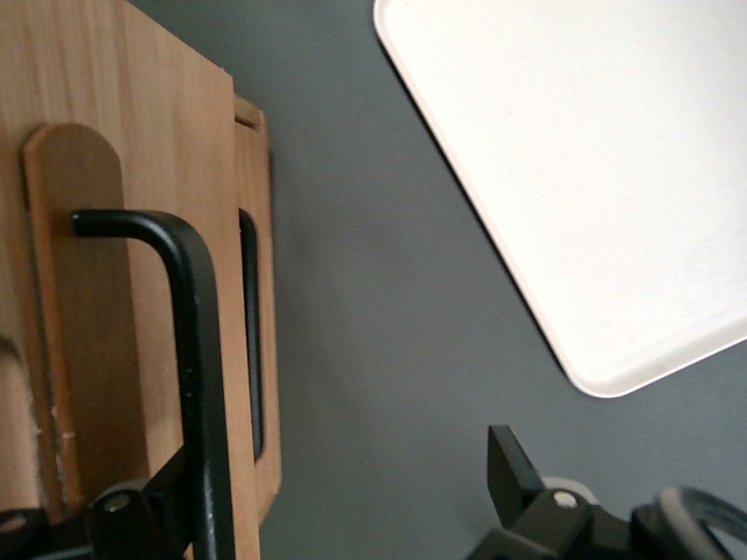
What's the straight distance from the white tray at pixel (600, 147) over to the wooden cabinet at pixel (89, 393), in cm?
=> 36.7
